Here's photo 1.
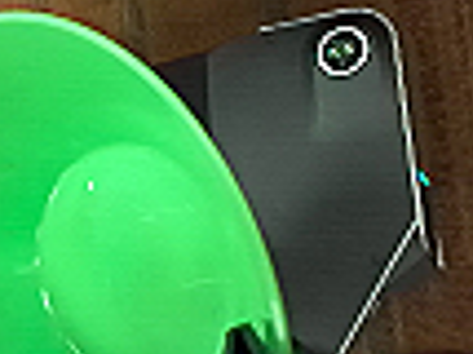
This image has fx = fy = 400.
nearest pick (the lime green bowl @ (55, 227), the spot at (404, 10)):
lime green bowl @ (55, 227)
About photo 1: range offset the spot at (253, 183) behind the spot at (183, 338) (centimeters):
33.2
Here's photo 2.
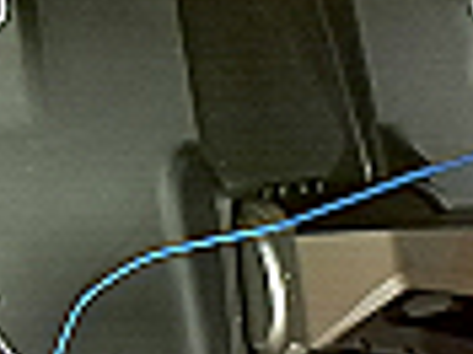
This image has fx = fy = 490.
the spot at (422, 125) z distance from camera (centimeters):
53.3
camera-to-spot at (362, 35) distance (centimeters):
51.3
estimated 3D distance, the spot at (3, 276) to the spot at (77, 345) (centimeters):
7.9
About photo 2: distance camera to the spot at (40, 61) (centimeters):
38.8
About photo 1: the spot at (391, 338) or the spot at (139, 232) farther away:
spot at (391, 338)
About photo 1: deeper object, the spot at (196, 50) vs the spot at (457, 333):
spot at (196, 50)
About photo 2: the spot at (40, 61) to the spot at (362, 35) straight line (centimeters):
31.8
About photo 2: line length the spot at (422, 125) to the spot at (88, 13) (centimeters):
35.4
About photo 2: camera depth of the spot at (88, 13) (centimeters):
40.8
